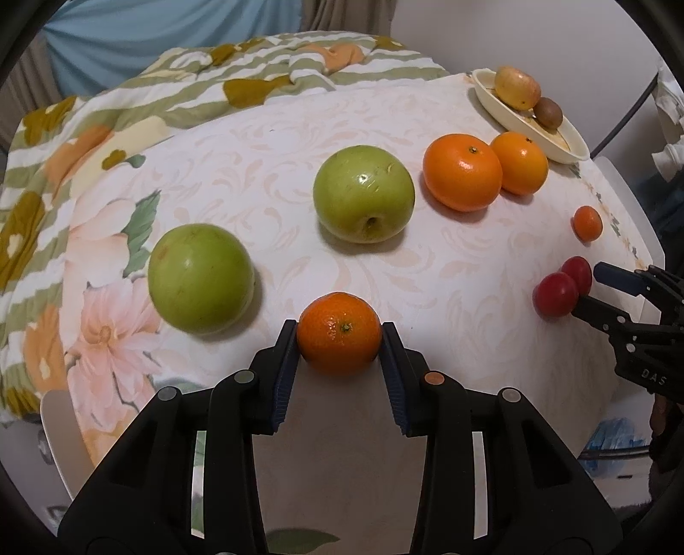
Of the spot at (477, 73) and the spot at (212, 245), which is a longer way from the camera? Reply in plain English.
The spot at (477, 73) is the farther one.
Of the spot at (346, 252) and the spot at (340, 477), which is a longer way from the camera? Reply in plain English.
The spot at (346, 252) is the farther one.
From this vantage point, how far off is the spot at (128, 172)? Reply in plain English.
17.0 centimeters or so.
